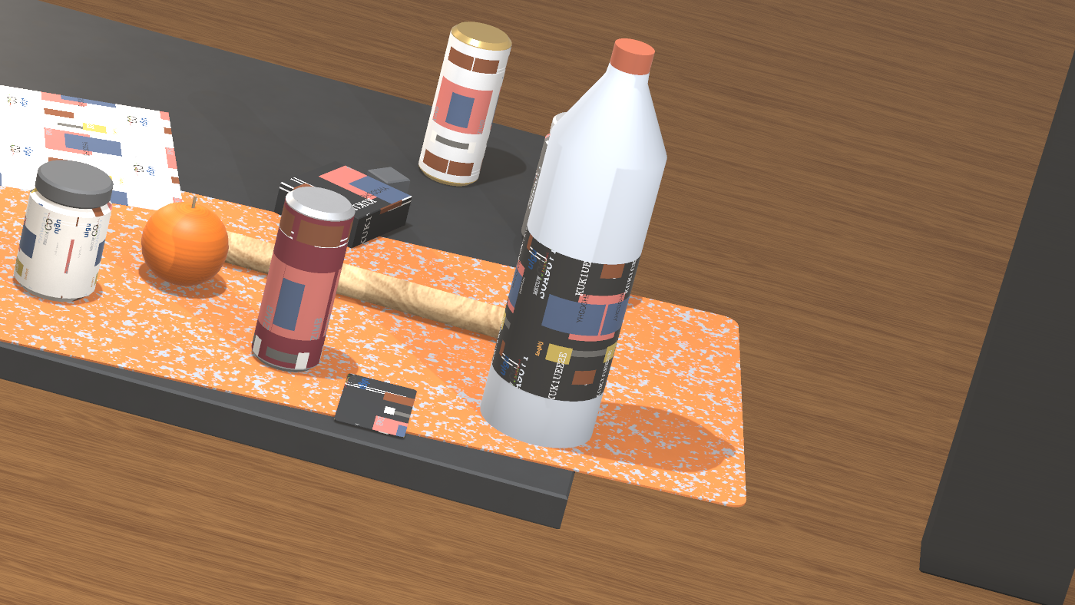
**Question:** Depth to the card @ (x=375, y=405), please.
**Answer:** 3.03m

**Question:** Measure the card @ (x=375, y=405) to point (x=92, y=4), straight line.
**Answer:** 3.23m

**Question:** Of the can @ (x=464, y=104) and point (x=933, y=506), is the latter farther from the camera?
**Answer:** yes

